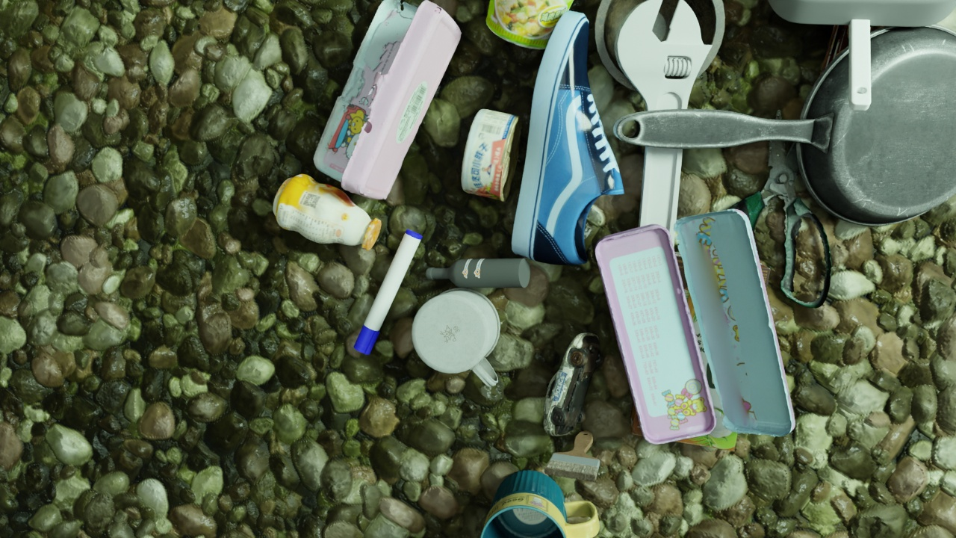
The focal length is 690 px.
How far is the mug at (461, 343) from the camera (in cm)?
70.9
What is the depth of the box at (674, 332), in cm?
64.1
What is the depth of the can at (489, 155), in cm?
68.4
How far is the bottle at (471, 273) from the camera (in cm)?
71.3
